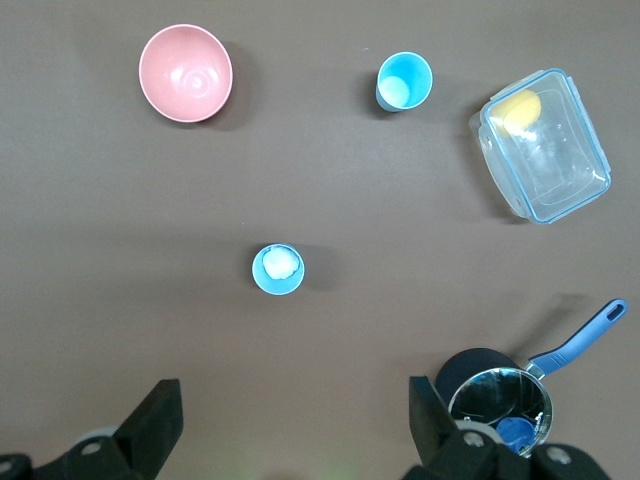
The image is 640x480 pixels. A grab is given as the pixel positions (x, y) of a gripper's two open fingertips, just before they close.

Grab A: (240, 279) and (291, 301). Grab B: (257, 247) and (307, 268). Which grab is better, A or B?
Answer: B

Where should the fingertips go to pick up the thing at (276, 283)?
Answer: [[255, 253], [305, 273]]

